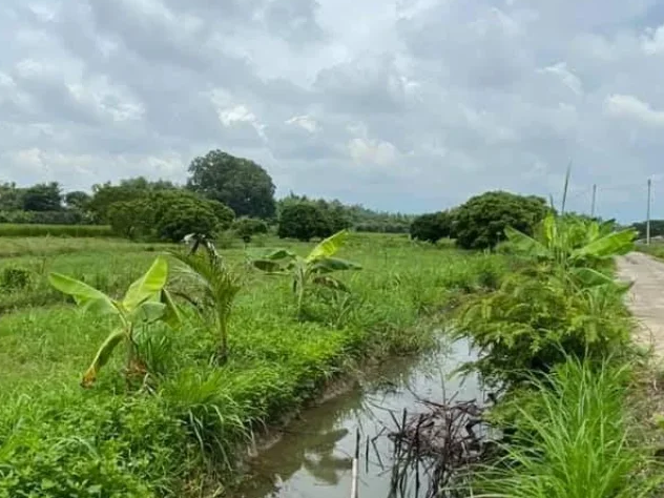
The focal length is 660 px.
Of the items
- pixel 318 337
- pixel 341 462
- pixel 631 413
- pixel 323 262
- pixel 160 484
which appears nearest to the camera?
pixel 160 484

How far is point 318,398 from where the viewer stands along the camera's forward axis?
7748 mm

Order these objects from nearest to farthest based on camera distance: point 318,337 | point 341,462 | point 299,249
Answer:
point 341,462, point 318,337, point 299,249

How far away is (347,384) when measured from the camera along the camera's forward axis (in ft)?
28.1

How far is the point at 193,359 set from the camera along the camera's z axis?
21.4 feet

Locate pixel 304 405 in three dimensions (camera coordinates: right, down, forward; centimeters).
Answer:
(-31, 173, 735)

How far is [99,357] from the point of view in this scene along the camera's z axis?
5320 millimetres

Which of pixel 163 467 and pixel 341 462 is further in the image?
pixel 341 462

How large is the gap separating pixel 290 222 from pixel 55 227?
15896 mm

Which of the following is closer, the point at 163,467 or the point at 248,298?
the point at 163,467

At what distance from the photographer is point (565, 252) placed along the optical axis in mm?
8429

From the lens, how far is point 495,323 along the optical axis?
6002 millimetres

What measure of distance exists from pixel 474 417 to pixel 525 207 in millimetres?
33433

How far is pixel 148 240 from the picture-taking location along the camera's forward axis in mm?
38962

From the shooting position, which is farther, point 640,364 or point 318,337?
point 318,337

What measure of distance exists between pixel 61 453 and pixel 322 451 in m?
3.04

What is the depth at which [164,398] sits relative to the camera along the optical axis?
199 inches

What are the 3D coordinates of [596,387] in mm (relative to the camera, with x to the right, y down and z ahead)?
(1872, 980, 4739)

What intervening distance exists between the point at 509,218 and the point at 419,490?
104 feet

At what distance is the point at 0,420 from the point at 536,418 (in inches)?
149

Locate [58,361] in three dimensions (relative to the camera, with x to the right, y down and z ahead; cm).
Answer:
(-310, 128, 742)

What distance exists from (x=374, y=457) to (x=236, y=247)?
2829cm

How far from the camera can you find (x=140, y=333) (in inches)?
245
